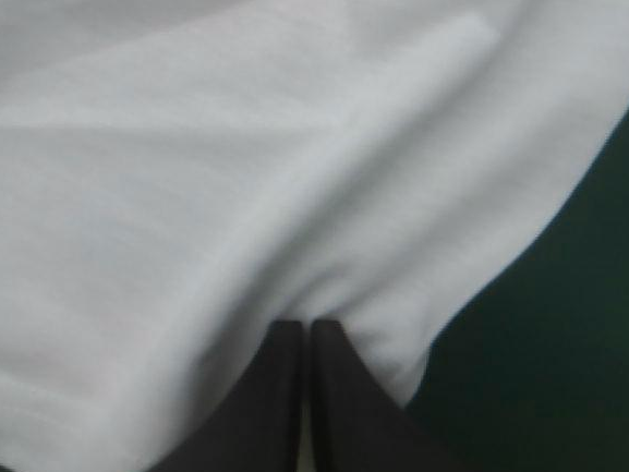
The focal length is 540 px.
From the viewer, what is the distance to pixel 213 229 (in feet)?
0.37

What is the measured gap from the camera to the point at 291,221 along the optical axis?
0.356 ft

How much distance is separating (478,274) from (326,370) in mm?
41

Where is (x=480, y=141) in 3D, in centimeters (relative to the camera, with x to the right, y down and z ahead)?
(3.3, -1.9, 10.8)

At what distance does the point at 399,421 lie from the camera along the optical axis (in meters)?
0.08

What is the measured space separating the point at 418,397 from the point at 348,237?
3.9 centimetres

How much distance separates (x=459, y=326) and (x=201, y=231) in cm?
5.9

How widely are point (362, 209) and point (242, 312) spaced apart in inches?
1.31

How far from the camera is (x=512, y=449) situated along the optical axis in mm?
121

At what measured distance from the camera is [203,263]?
4.46 inches

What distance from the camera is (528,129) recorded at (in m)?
0.11

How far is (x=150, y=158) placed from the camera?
0.11m

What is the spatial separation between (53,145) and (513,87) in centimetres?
9.4

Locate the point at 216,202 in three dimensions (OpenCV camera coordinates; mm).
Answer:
(-21, -7, 112)

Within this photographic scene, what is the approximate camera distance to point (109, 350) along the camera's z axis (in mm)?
119

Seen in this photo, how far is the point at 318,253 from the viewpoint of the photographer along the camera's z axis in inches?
4.45

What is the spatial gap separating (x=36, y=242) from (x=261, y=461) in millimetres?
76

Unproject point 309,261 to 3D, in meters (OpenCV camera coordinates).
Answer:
(-0.001, 0.005, 0.114)
